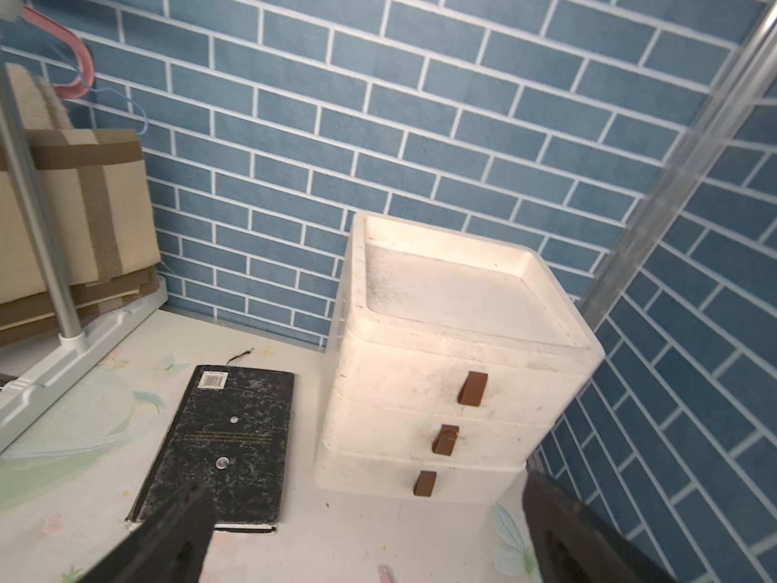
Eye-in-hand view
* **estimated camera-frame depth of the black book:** 42.6 cm
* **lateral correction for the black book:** Left 17.5 cm
